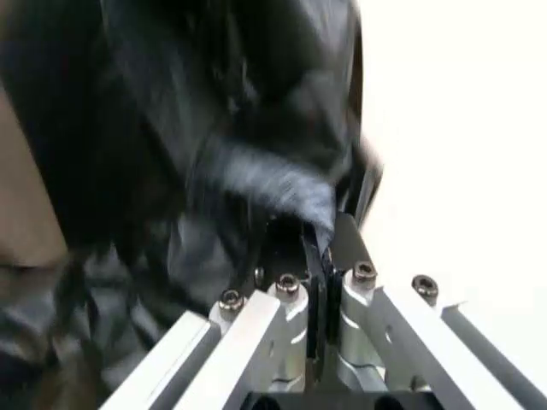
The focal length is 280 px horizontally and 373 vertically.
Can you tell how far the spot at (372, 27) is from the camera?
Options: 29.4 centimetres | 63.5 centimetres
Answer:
29.4 centimetres
